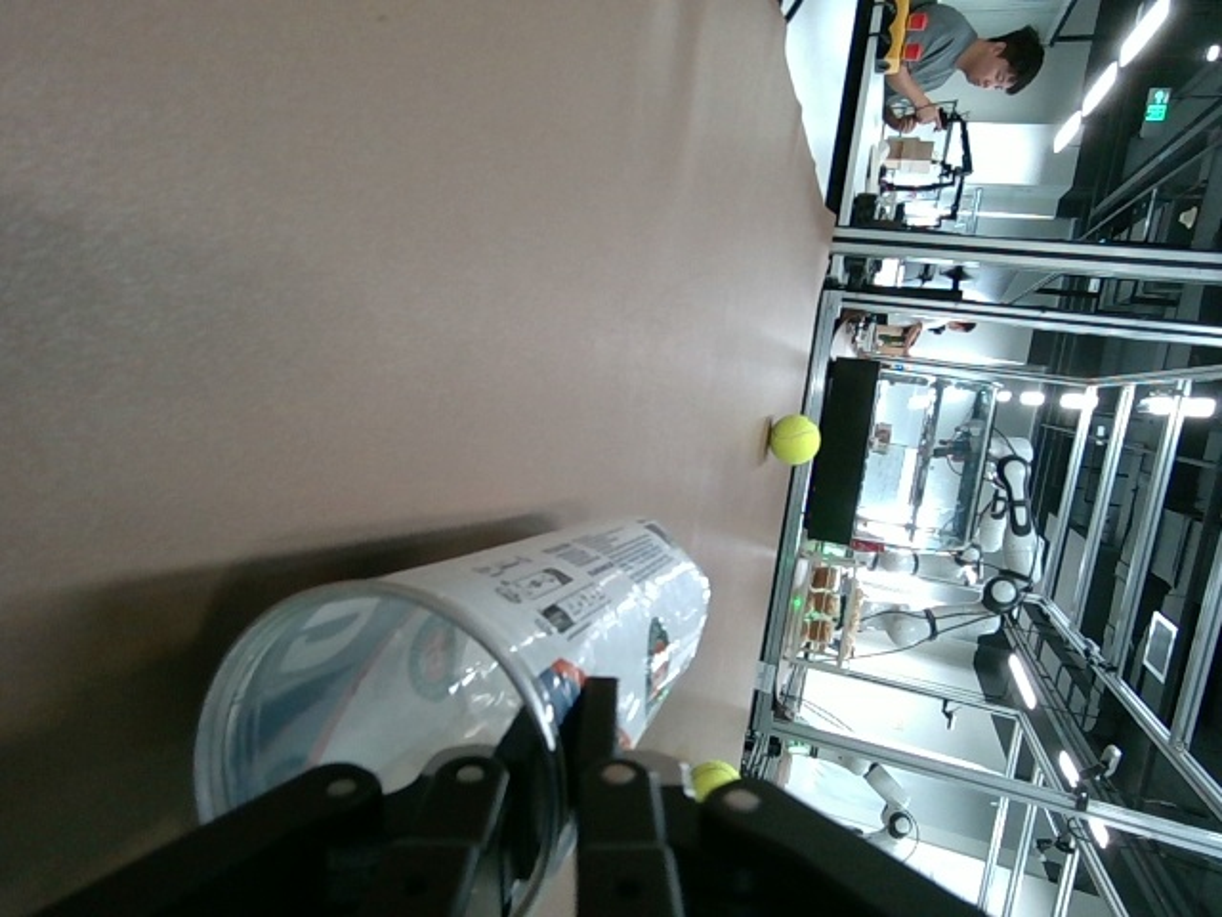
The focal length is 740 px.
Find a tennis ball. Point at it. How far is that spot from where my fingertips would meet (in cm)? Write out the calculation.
Where the fingertips would meet: pixel (570, 746), depth ≈ 16.4 cm
Tennis ball: pixel (795, 440), depth ≈ 98.4 cm
Forward = object depth − fingertip depth = 98.4 − 16.4 = 82.0 cm
Right of the fingertips ≈ 24.7 cm
Down from the fingertips ≈ -9.7 cm
Total distance = √(forward² + right² + down²) = √(82.0² + 24.7² + (-9.7)²) = 86.2 cm
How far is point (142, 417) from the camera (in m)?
0.131
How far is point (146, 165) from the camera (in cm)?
12.4
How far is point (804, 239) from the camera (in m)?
1.008
